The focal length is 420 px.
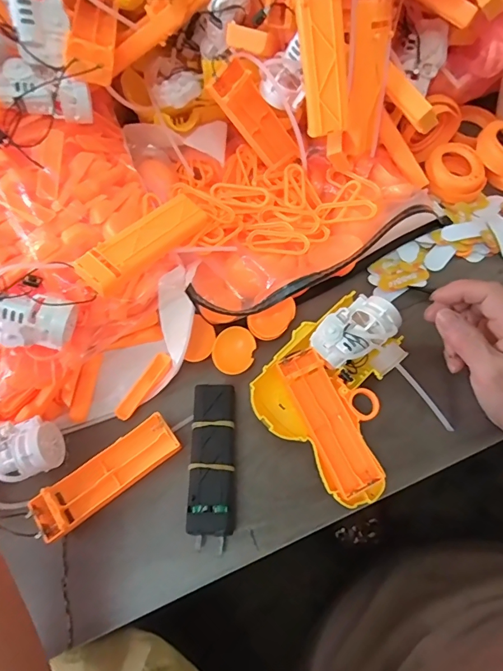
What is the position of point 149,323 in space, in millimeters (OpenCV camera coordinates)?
(-89, -10, 364)

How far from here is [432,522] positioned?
43.2 centimetres

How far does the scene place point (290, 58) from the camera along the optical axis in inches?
13.26

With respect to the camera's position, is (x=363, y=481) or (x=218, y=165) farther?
(x=218, y=165)

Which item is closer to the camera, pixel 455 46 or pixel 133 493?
pixel 133 493

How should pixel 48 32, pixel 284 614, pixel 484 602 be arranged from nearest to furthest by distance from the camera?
1. pixel 484 602
2. pixel 48 32
3. pixel 284 614

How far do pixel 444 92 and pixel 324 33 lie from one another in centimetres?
17.3

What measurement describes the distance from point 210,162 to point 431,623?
1.347 ft

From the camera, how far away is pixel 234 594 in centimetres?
39.4

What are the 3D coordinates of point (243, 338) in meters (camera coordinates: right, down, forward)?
(-0.006, 0.003, 0.357)

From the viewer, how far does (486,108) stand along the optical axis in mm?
468

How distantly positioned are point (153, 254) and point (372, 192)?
0.217 metres

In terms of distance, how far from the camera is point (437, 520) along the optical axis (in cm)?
43.2

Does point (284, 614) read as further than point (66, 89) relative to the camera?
Yes

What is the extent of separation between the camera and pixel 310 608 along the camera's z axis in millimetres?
401

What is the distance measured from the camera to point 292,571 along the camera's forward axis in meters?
0.420

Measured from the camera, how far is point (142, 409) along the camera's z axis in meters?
0.347

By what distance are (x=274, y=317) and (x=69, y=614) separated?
0.861 ft

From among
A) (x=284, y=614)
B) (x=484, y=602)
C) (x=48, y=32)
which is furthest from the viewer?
(x=284, y=614)

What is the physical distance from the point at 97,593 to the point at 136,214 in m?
0.291

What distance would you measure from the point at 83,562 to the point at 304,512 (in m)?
0.165

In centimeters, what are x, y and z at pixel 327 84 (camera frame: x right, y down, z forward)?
(5.8, -19.3, 32.1)

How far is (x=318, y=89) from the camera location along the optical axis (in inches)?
12.75
